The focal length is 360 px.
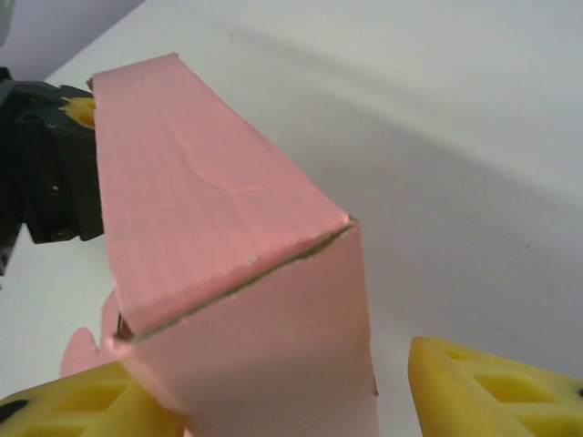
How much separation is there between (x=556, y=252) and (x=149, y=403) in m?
0.269

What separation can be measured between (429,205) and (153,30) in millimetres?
464

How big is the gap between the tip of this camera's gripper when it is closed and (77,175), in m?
0.109

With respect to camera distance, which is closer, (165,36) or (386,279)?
(386,279)

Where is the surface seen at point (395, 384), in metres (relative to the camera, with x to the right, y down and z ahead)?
(0.065, 0.106, 0.226)

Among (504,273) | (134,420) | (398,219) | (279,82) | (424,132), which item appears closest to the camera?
(134,420)

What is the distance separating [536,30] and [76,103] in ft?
1.297

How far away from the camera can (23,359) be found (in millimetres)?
300

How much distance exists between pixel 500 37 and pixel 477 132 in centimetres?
12.1

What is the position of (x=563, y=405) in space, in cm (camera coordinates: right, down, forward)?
(4.5, 3.1, 5.9)

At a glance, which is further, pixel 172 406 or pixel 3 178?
pixel 3 178

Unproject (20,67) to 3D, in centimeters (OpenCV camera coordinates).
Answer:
(-38.0, -21.0, 49.0)

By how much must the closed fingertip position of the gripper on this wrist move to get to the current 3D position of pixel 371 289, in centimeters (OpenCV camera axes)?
(5.6, 1.6, 16.5)

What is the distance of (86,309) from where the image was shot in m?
0.308

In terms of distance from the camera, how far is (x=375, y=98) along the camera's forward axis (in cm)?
34.3

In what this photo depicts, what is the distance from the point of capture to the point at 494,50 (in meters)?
0.337

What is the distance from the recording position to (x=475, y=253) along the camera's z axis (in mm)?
252

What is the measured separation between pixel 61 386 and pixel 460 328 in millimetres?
228

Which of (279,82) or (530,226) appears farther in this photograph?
(279,82)

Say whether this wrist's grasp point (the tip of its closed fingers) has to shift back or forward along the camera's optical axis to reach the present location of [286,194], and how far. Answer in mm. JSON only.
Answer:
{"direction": "back", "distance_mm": 26}

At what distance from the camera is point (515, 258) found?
9.63 inches

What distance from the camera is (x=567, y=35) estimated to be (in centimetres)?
32.4

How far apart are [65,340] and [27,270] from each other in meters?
0.097

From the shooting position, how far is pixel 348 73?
0.369 meters

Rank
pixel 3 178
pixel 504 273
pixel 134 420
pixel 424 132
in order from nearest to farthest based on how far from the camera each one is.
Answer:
1. pixel 134 420
2. pixel 3 178
3. pixel 504 273
4. pixel 424 132

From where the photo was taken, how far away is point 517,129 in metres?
0.290

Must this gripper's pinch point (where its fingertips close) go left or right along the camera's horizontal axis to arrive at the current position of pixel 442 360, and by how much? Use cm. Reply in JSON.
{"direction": "right", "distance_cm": 3.1}
